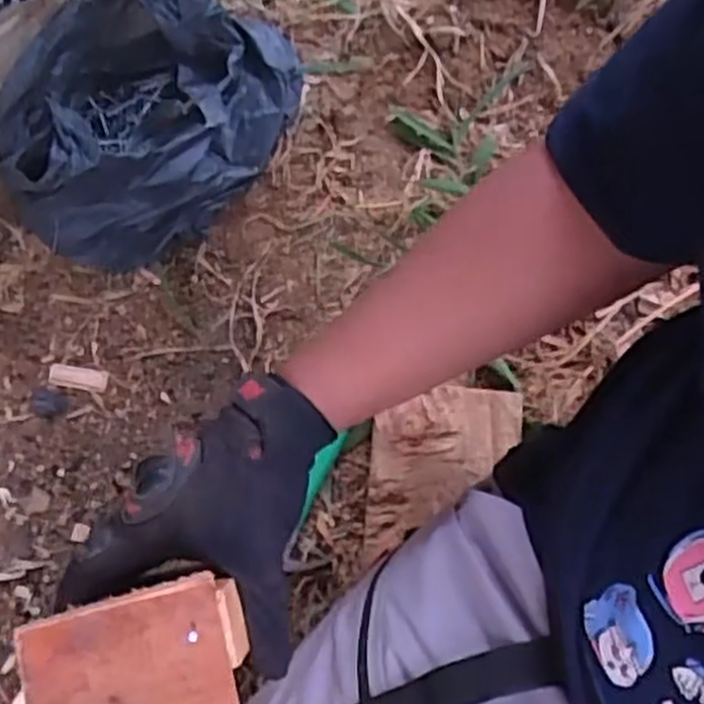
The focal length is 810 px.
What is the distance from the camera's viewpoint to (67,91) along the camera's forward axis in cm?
73.5

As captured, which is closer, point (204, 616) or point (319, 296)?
point (204, 616)

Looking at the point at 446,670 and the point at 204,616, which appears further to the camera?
the point at 446,670

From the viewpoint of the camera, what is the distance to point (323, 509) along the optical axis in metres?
0.687

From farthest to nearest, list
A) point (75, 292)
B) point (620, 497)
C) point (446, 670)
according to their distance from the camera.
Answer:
point (75, 292) → point (446, 670) → point (620, 497)

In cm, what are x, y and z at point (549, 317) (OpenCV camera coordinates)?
(11.0, -2.0, 46.3)

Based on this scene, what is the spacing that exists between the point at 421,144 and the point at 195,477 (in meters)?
0.412

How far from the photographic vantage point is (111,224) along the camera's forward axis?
2.240 feet

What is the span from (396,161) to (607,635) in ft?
1.584

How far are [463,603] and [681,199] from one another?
24.4 centimetres

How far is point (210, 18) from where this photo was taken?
0.693 m

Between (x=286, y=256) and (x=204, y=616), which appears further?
(x=286, y=256)

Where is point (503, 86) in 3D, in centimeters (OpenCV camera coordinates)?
(13.6, -24.1, 73.3)

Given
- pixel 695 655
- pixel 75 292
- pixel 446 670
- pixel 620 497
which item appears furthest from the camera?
pixel 75 292

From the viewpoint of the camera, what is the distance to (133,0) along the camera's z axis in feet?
2.330

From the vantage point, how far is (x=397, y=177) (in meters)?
0.732

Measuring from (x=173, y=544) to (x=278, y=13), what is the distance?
0.533 metres

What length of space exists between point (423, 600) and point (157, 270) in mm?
394

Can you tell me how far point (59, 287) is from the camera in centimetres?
71.5

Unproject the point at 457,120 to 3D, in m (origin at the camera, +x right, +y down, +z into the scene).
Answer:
(0.096, -0.211, 0.737)

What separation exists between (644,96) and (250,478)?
278 millimetres

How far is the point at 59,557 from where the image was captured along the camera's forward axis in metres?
0.664

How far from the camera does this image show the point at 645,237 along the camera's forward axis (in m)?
0.391
